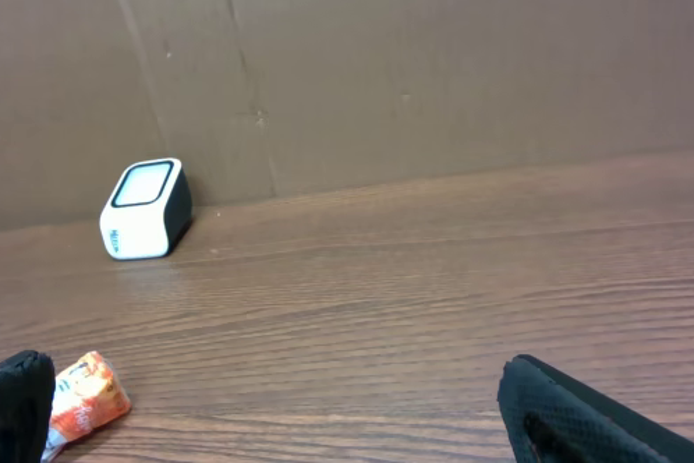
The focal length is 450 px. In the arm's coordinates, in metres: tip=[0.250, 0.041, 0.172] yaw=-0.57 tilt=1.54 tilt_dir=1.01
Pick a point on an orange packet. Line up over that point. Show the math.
Orange packet: pixel (91, 400)
Spot straight below the gripper: below the picture
Offset right in the picture ~ -0.172 m
Offset up in the picture ~ 0.151 m
Picture right, in the arm's axes = (cos(yaw), sin(yaw)) = (cos(-0.57), sin(-0.57)) = (0.842, -0.540)
Picture up, in the arm's axes = (-sin(yaw), cos(yaw)) = (0.540, 0.842)
Move = offset right * picture right + offset up * picture up = -0.172 * (0.842, -0.540) + 0.151 * (0.540, 0.842) = (-0.063, 0.220) m
Target = tip + move = (0.250, 0.041) + (-0.063, 0.220) = (0.187, 0.261) m
Length of the move = sqrt((-0.063)**2 + 0.220**2) = 0.229 m
Lined up already (within 0.02 m)? 0.229 >= 0.02, so no
